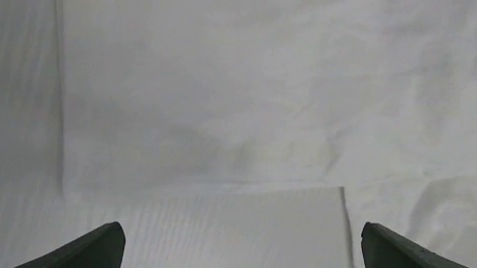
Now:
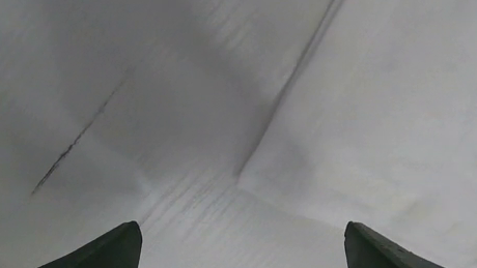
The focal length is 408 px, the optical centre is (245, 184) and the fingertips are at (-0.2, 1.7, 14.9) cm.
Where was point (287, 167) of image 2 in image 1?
[99, 169]
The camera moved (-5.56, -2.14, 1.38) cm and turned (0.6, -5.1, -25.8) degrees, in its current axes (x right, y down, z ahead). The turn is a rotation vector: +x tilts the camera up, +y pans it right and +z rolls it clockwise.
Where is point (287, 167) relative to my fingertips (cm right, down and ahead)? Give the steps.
Same point in image 1: (99, 169)
Lens distortion: small
Without the rotation = (99, 169) rotated by (-0.6, 5.1, 25.8) degrees = (157, 121)
Disparity in x = 157 − 287 = -130 px
Pixels from centre = 157 − 245 = -88 px
Depth = (focal length × move right − pixels from centre × move ahead) / disparity = (408 × (-5.56) − (-88) × 1.38) / (-130) = (-2268.48 − (-121.44)) / (-130) = -2147.04 / (-130) = 16.5 cm
Right of the camera = (x − centre x) × depth / focal length = (287 − 245) × 16.5 / 408 = 1.7 cm
Down from the camera = (y − centre y) × depth / focal length = (167 − 184) × 16.5 / 408 = -0.7 cm
Offset = (right, down, depth) − fingertips = (1.7, -0.7, 16.5) − (-0.2, 1.7, 14.9) = (1.9, -2.4, 1.6) cm
Between the fingers? no
